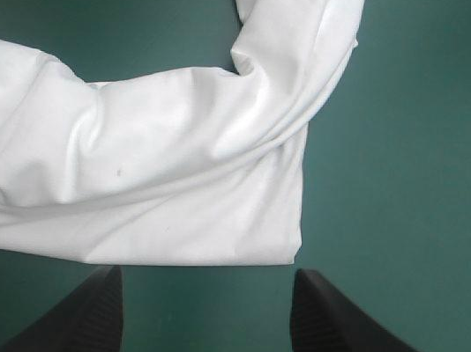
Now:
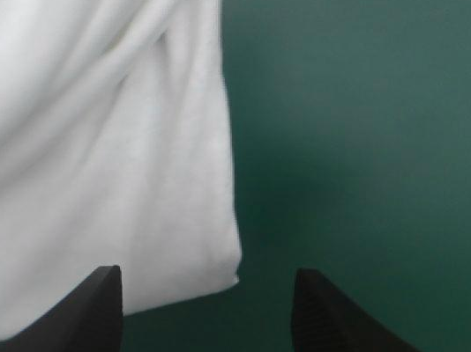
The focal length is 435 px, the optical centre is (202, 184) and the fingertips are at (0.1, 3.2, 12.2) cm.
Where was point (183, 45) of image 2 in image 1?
[291, 148]
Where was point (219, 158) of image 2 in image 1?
[297, 197]
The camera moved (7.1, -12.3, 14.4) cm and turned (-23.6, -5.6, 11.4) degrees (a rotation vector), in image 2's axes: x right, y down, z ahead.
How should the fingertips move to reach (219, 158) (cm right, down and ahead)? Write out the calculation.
In image 1: (297, 197)
Lens distortion: small
Without the rotation = (297, 197) rotated by (23.6, 5.6, -11.4) degrees = (335, -19)
Parallax in y = -19 - 158 = -177 px
Pixels from centre = -19 - 184 = -203 px
Depth = (focal length · move down - pixels from centre · move ahead) / parallax = (435 · (-12.3) - (-203) · 14.4) / (-177) = (-5350.5 - (-2923.2)) / (-177) = -2427.3 / (-177) = 13.7 cm
Right of the camera = (x - centre x) · depth / focal length = (219 - 202) · 13.7 / 435 = 0.5 cm
Down from the camera = (y - centre y) · depth / focal length = (158 - 184) · 13.7 / 435 = -0.8 cm
From the fingertips = (right, down, depth) - fingertips = (0.5, -0.8, 13.7) - (0.1, 3.2, 12.2) = (0.4, -4.0, 1.5) cm
Between the fingers? no
